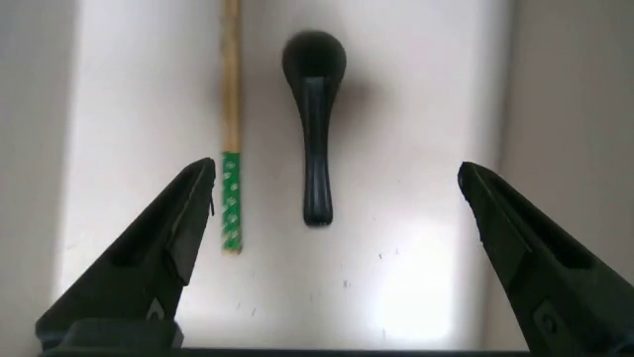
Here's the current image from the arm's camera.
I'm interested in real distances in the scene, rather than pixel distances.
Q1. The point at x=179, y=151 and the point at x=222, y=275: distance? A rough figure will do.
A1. Around 10 centimeters.

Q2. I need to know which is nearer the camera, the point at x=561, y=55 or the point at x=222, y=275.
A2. The point at x=561, y=55.

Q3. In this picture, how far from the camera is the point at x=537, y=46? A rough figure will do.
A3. Around 21 centimeters.

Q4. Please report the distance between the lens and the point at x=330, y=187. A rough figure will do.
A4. Around 23 centimeters.

